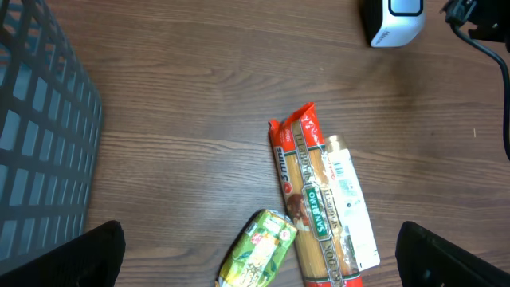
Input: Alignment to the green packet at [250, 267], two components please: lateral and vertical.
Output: 0.6 centimetres to the left, then 23.1 centimetres down
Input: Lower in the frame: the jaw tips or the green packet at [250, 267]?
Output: the green packet at [250, 267]
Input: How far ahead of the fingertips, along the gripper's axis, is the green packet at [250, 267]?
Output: around 16.9 centimetres
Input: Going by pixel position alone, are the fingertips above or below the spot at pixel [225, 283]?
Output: above
